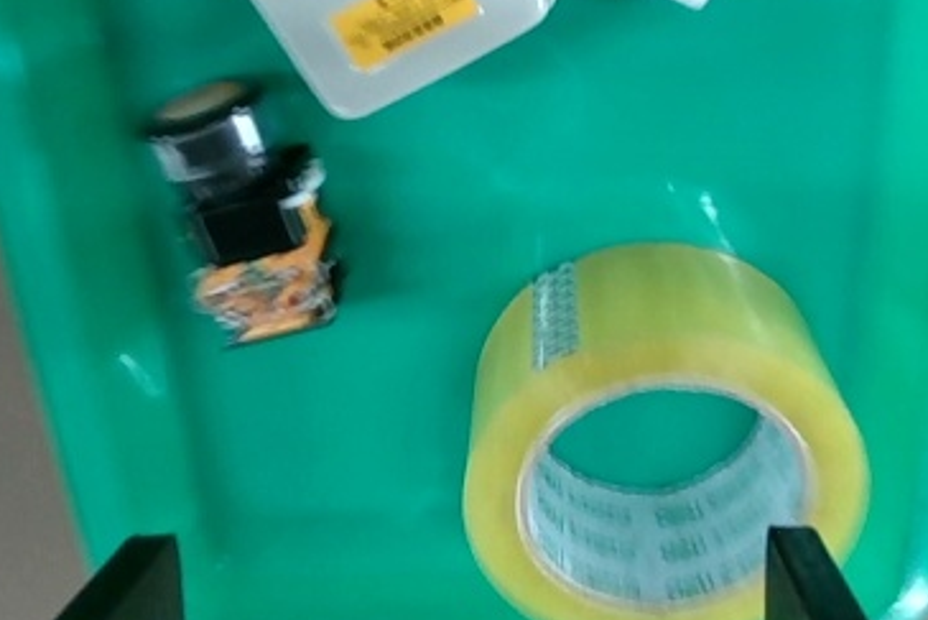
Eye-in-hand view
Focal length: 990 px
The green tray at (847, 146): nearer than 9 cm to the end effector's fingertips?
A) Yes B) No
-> B
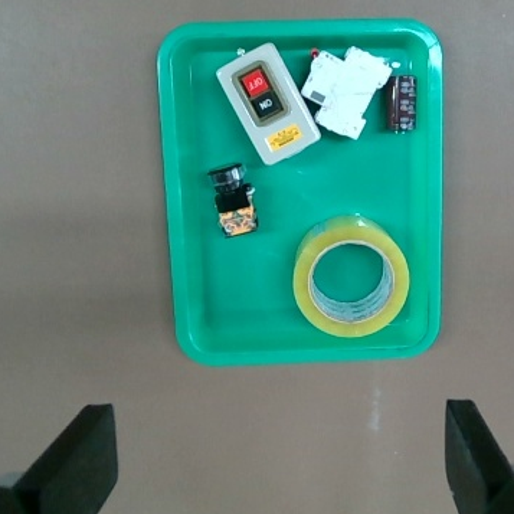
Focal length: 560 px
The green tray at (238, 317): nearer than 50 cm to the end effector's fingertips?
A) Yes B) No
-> A
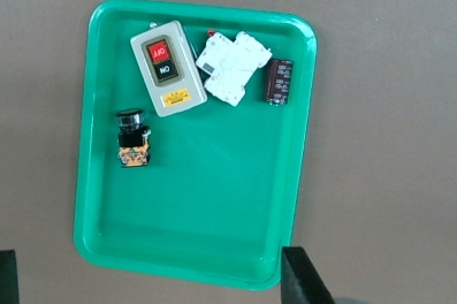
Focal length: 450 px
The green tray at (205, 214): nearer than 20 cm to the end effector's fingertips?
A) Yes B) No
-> B
